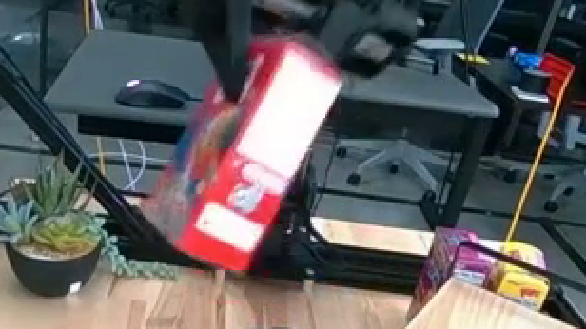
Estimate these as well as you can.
1. From the camera, how far is the box at (210, 208)?
0.328 m
2. What would a ruler say the box at (210, 208) is, lengthwise?
0.125 m
